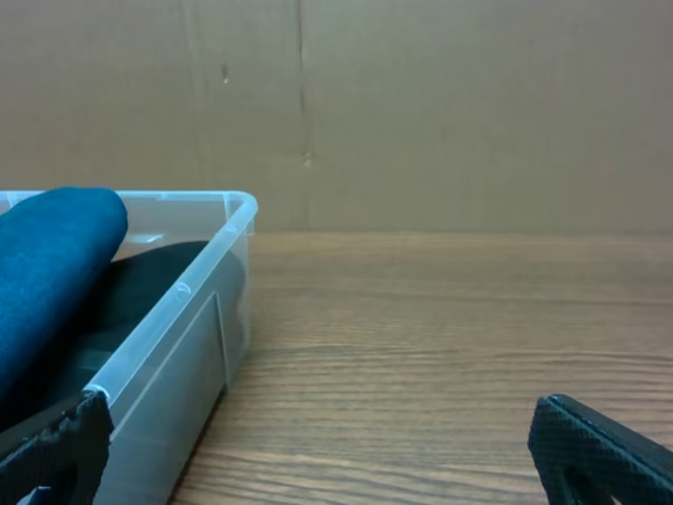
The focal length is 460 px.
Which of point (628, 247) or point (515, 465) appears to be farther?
point (628, 247)

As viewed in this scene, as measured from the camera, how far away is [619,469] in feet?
0.23

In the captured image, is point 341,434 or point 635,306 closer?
point 341,434

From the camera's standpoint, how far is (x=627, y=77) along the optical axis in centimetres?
54.9

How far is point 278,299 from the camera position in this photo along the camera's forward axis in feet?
1.61

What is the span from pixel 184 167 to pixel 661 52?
61.1 cm

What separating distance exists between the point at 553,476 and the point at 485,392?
0.943ft

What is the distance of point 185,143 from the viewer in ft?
2.04

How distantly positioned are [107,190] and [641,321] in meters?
0.49

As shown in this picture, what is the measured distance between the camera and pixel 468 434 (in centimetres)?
32.3

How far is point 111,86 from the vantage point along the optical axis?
23.48 inches

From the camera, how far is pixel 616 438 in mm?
72

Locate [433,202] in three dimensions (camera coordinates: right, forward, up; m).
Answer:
(0.133, 0.629, 0.068)

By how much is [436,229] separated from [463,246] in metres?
0.06

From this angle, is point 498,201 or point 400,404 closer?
point 400,404

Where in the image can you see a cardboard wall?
(436, 98)

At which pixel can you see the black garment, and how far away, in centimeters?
[135, 286], 32.4 centimeters

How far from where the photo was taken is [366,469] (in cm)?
30.0

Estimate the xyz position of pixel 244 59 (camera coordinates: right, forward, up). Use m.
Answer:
(-0.117, 0.573, 0.246)
